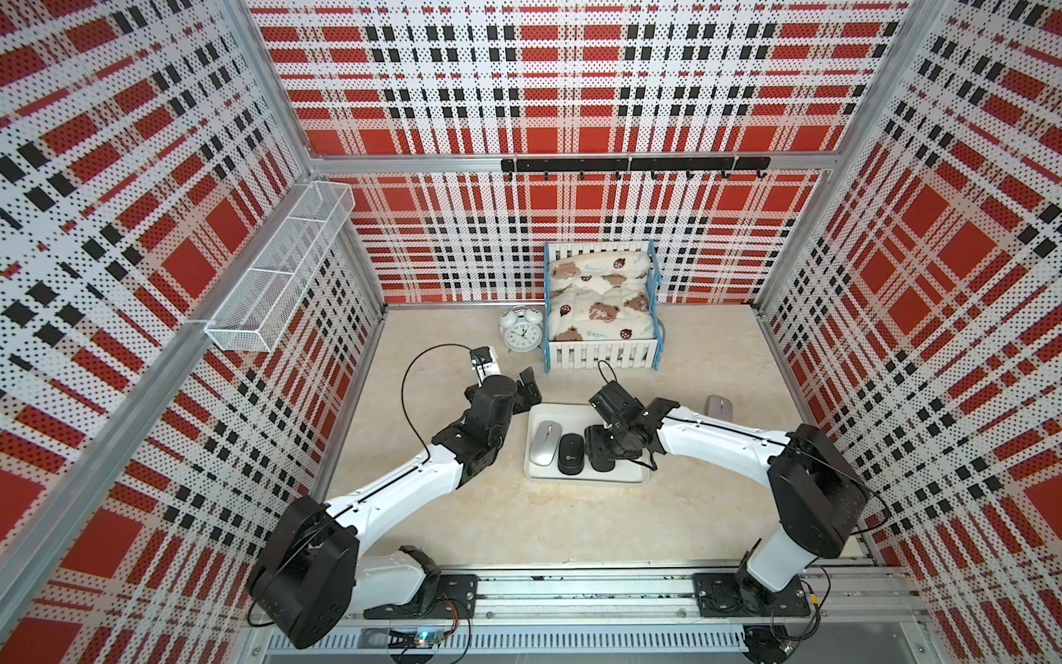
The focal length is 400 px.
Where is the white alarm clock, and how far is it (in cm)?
(522, 328), 106.3 cm
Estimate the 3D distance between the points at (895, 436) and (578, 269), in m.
0.778
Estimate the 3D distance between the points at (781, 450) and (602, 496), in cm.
47.2
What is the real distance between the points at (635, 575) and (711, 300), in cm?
83.0
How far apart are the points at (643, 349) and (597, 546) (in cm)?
47.0
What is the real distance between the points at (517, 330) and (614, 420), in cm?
43.8
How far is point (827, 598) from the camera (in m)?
0.692
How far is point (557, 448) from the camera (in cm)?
92.0
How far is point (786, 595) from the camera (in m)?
0.744
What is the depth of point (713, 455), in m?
0.554
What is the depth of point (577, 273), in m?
1.104
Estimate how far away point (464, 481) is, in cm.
60.8
